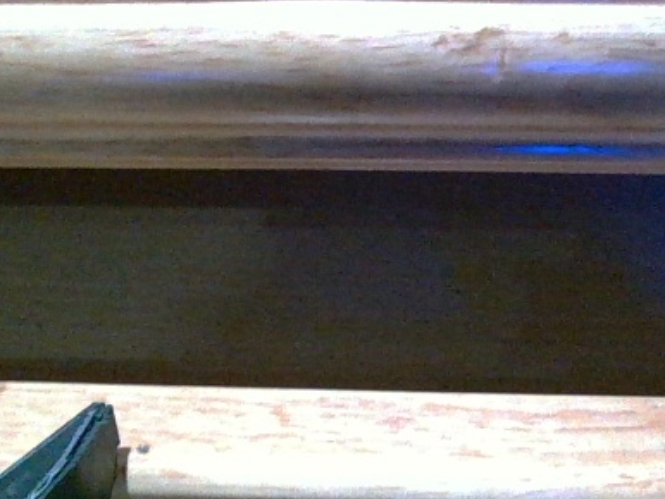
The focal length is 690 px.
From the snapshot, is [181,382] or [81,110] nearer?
[81,110]

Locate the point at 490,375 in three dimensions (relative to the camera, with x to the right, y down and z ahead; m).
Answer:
(0.031, 0.025, 0.134)

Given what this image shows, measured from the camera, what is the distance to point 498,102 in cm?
9.1

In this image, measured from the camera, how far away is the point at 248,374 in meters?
0.136

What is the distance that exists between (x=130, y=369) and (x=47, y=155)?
0.050m

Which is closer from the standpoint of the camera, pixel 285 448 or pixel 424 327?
pixel 285 448

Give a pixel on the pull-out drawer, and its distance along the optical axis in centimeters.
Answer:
[386,492], 10.0 centimeters

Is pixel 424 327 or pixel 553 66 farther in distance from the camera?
pixel 424 327

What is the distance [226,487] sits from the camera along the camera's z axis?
102mm

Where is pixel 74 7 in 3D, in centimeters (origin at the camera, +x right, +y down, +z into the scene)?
(-3.6, -3.4, 9.7)

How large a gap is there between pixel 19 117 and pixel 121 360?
2.24 inches

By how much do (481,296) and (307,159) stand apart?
0.062 metres

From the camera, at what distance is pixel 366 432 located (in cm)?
10.8

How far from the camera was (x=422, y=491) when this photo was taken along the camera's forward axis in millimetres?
100

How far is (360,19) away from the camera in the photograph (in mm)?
93

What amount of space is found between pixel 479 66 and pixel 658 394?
78mm

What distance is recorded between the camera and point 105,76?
0.095 meters

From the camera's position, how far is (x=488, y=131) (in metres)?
0.094
